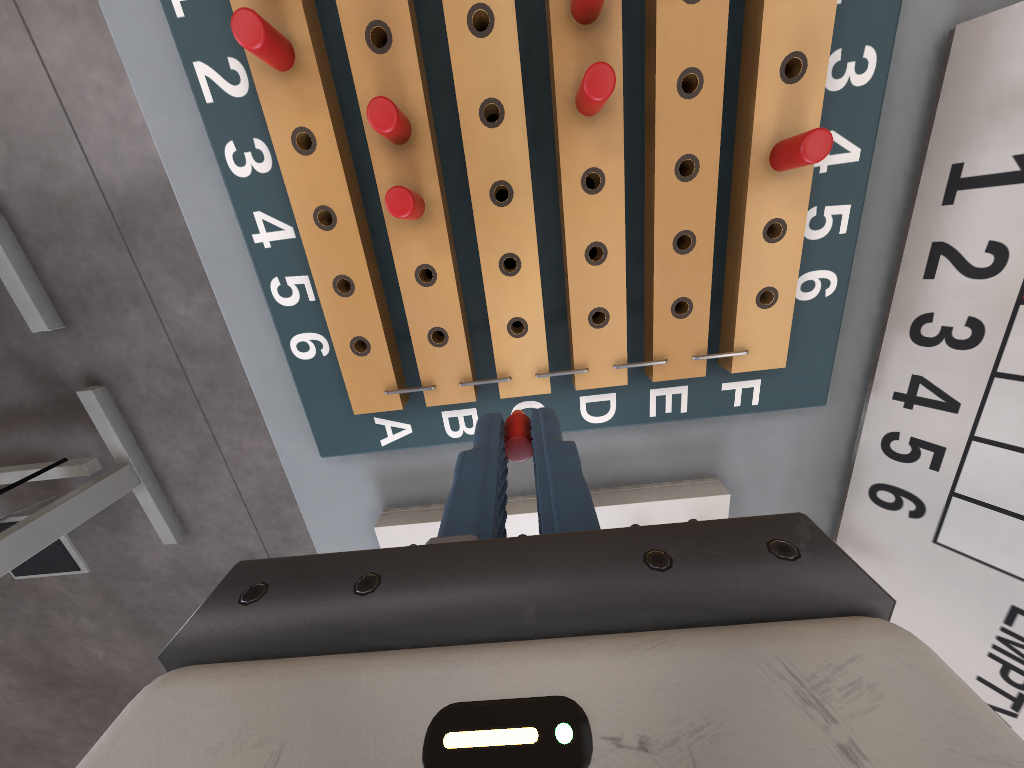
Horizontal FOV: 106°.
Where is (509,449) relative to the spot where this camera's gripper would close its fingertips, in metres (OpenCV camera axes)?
(-0.004, 0.005, -0.017)

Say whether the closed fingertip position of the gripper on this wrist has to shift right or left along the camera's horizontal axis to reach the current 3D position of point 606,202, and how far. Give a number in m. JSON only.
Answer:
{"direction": "right", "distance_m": 0.039}

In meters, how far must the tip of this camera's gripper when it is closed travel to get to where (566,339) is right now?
0.067

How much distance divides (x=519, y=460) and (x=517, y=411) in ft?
0.096

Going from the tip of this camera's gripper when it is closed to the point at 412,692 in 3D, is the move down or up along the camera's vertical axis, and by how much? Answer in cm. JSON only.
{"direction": "down", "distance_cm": 2.0}

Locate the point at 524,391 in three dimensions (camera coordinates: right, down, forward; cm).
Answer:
(0.7, 0.4, 20.2)

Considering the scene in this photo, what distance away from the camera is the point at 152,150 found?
938 mm

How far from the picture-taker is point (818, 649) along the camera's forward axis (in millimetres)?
49

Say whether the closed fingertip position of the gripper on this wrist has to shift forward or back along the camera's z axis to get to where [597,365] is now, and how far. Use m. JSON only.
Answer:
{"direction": "forward", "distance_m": 0.034}

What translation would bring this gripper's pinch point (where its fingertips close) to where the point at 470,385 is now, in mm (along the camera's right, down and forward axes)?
(-24, -19, 37)

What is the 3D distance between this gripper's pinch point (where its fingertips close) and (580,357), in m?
0.057

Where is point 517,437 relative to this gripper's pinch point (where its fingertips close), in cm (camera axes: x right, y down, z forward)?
(-0.1, 0.0, -1.9)

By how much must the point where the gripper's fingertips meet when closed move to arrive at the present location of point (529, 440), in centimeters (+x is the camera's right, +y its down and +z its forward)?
(0.4, 0.1, -1.8)

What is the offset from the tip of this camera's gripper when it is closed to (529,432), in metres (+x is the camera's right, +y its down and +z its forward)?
(0.004, -0.001, -0.013)

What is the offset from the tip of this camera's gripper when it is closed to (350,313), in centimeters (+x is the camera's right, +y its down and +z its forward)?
(-8.2, -5.5, 2.6)

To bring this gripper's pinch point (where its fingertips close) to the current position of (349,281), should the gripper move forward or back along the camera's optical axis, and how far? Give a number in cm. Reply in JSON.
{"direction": "forward", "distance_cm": 2.0}

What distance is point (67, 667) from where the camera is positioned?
1.643 metres

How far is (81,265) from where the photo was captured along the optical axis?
3.408ft
